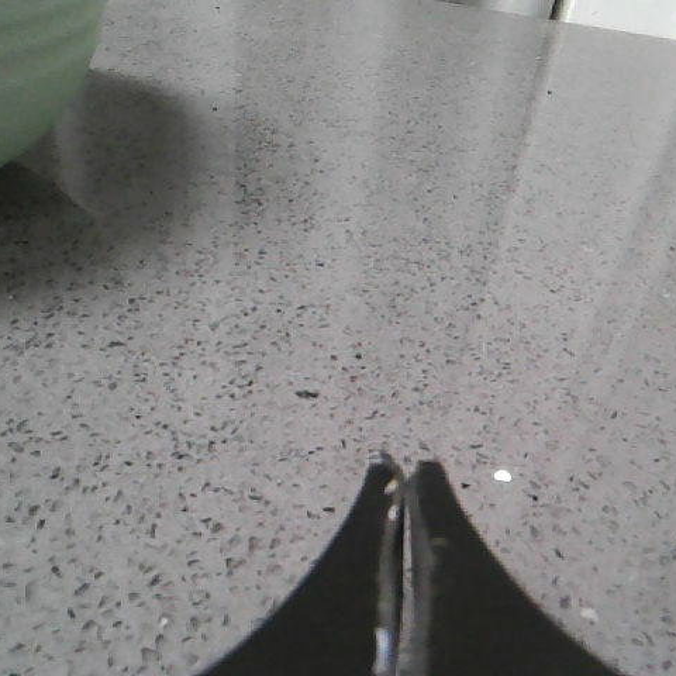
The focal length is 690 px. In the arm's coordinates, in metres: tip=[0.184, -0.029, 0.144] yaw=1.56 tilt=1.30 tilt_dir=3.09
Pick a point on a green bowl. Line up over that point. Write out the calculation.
Green bowl: pixel (13, 71)
Spot straight below the gripper: (384, 630)
Gap right in the image ~ -0.106 m
Gap up in the image ~ 0.115 m
Image right, in the arm's axes = (cos(yaw), sin(yaw)) = (cos(1.56), sin(1.56)) = (0.011, 1.000)
Image up, in the arm's axes = (-sin(yaw), cos(yaw)) = (-1.000, 0.011)
Move = gap right * image right + gap up * image up = -0.106 * (0.011, 1.000) + 0.115 * (-1.000, 0.011) = (-0.116, -0.105) m
Goal = tip + move = (0.184, -0.029) + (-0.116, -0.105) = (0.068, -0.134) m
Distance to move = sqrt((-0.116)**2 + (-0.105)**2) = 0.156 m
Already lined up (within 0.02 m)? 0.156 >= 0.02, so no
